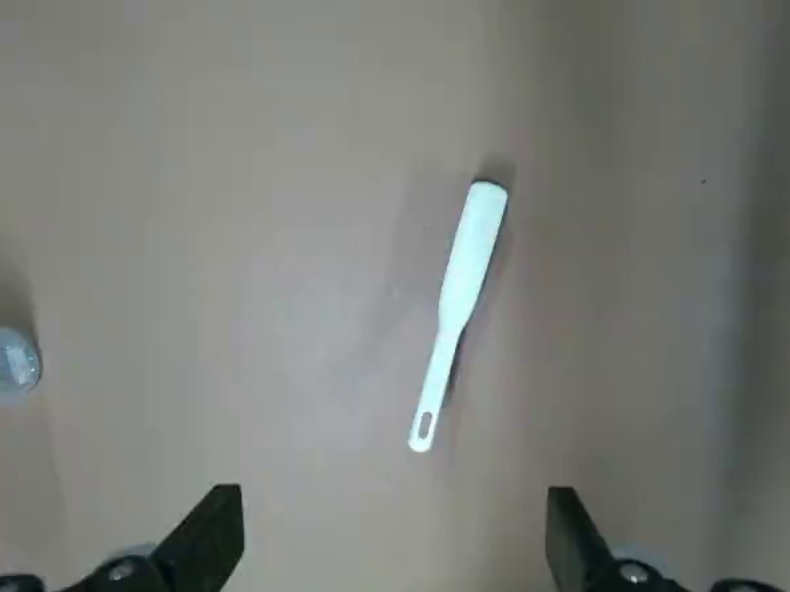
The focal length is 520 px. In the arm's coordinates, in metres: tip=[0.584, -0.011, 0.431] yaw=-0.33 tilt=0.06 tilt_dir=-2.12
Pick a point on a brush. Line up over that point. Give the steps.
Brush: at (450, 312)
Going straight down, the gripper lands at: (429, 301)
Offset right in the image ≈ 0.022 m
Offset up in the image ≈ -0.004 m
Image right, in the arm's axes = (cos(yaw), sin(yaw)) = (cos(-0.33), sin(-0.33)) = (0.946, -0.324)
Image up, in the arm's axes = (-sin(yaw), cos(yaw)) = (0.324, 0.946)
Move = offset right × image right + offset up × image up = 0.022 × (0.946, -0.324) + (-0.004) × (0.324, 0.946) = (0.020, -0.011) m
Goal = tip + move = (0.584, -0.011) + (0.020, -0.011) = (0.604, -0.022) m
Length of the move = √(0.020² + (-0.011)²) = 0.023 m
Already lined up (within 0.02 m)? 0.023 ≥ 0.02, so no
